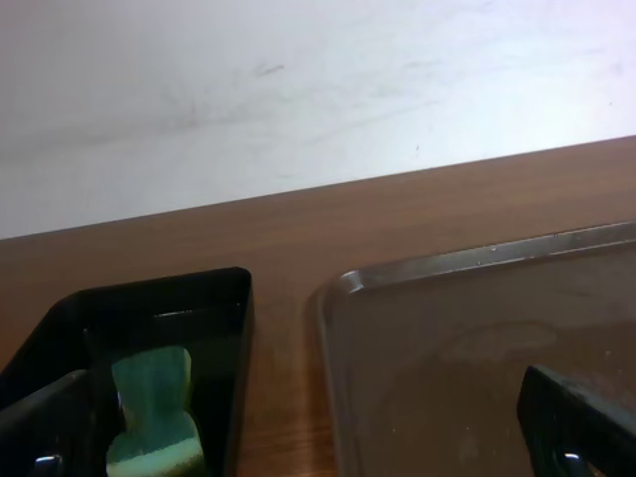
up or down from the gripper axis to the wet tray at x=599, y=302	down
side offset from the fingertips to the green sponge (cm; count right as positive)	-9
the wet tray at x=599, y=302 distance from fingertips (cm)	33
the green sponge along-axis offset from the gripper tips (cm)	10
